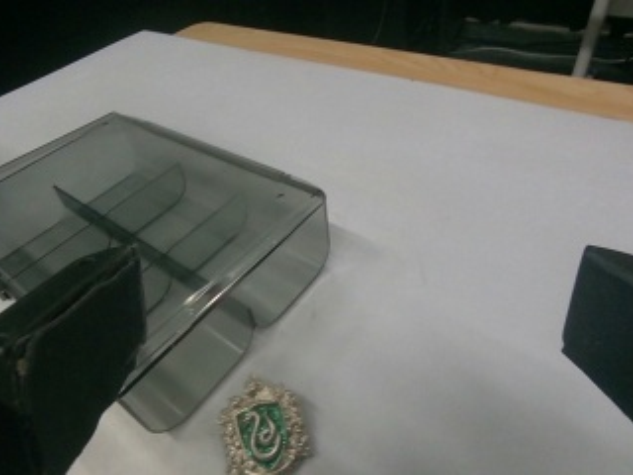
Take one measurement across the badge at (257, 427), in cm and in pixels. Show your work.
Actual size ≈ 3.2 cm
Edge pixels: (224, 433), (304, 421)
Size in the image = sqrt((304 - 224)^2 + (433 - 421)^2) = 81 px
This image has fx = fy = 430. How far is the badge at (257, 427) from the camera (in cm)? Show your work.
Depth = focal length * actual size / size in the image = 430 * 3.2 / 81 = 17.0 cm
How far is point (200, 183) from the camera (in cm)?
24.8
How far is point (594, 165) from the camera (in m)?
0.27
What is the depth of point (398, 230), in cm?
24.8
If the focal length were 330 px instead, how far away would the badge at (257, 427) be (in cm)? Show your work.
Depth = focal length * actual size / size in the image = 330 * 3.2 / 81 = 13.0 cm
